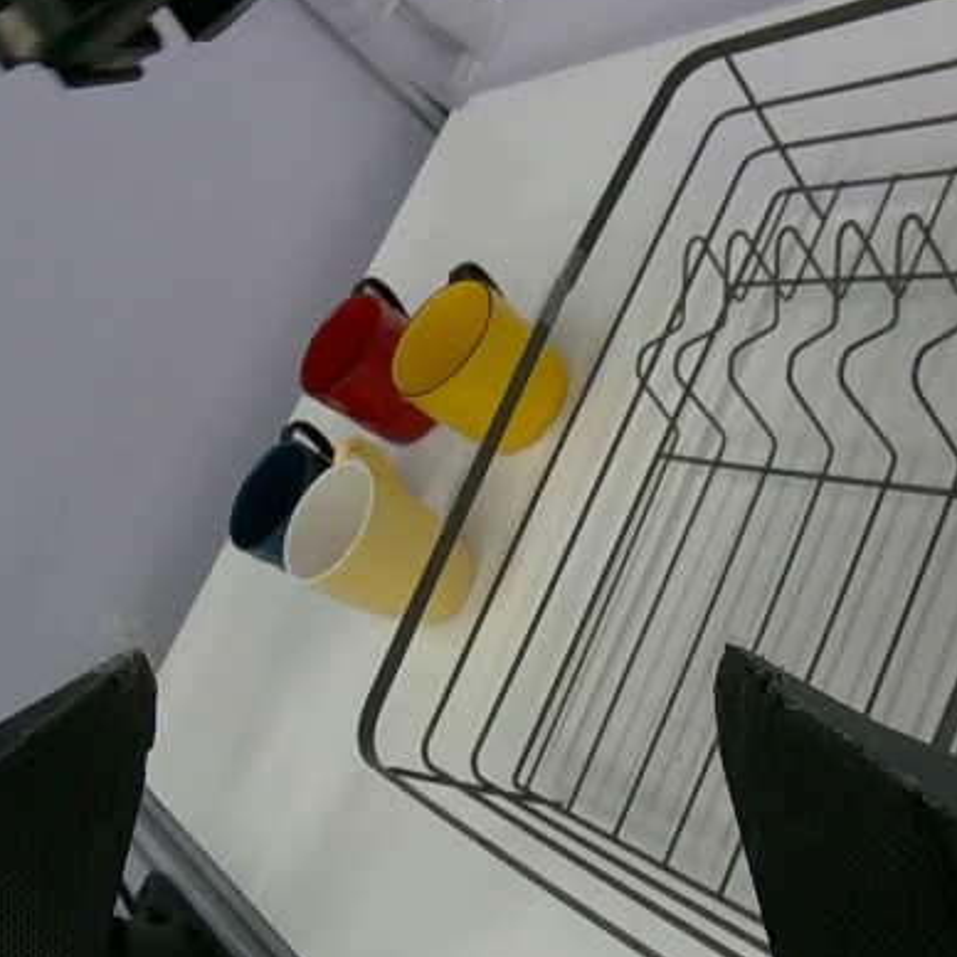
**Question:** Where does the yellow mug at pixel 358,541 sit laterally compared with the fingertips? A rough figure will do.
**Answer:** Roughly 4 centimetres left for the yellow mug at pixel 358,541.

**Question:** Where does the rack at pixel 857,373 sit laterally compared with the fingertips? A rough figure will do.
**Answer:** Roughly 21 centimetres right for the rack at pixel 857,373.

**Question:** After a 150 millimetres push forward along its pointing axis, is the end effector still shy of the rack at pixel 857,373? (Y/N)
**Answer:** Y

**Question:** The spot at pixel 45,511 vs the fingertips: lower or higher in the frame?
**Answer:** In the frame, the spot at pixel 45,511 appears higher than the fingertips.

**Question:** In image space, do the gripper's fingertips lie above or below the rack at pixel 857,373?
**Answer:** The gripper's fingertips appear below the rack at pixel 857,373 in the picture.

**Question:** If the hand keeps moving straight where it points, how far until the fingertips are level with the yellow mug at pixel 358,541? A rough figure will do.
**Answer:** Approximately 28 centimetres.

